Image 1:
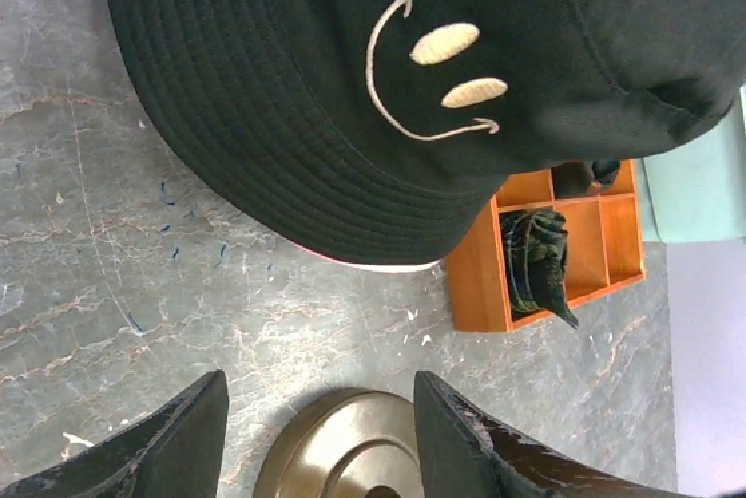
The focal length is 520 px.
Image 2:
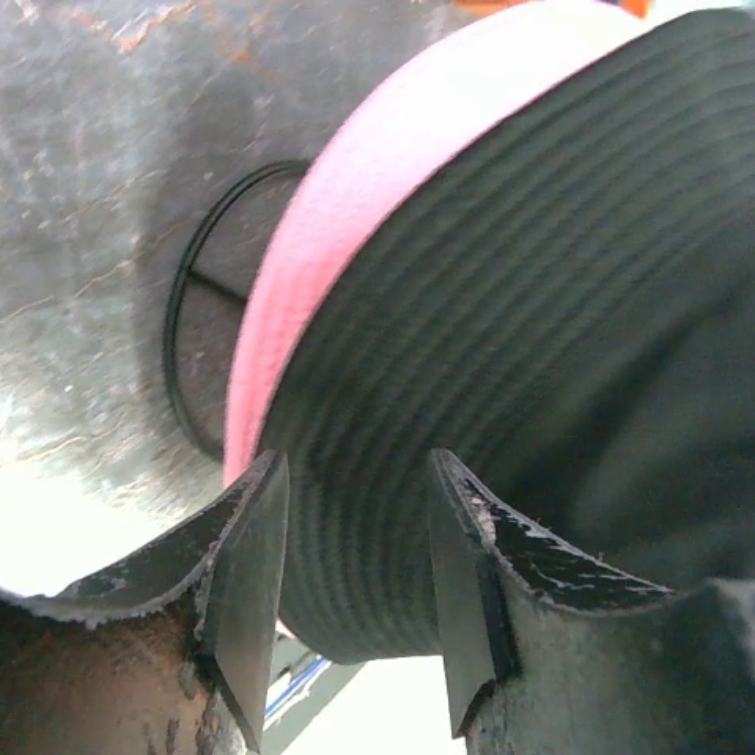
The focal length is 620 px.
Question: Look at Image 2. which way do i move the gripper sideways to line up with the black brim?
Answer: Right

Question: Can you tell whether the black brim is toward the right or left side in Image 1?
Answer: Left

